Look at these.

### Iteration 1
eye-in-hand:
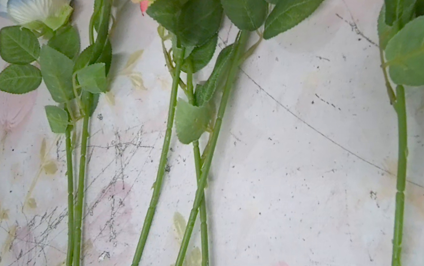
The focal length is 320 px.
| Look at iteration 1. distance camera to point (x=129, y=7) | 361 millimeters |
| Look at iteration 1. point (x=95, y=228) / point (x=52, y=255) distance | 77 millimeters |

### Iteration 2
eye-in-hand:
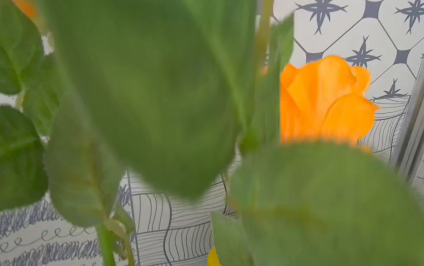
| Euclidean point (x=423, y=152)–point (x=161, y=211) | 384 millimeters |
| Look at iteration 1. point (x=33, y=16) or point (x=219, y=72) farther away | Point (x=33, y=16) |
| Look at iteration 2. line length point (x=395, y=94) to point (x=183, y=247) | 351 millimeters |
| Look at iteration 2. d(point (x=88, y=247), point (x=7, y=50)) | 314 millimeters |
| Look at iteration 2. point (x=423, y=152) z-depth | 438 millimeters |
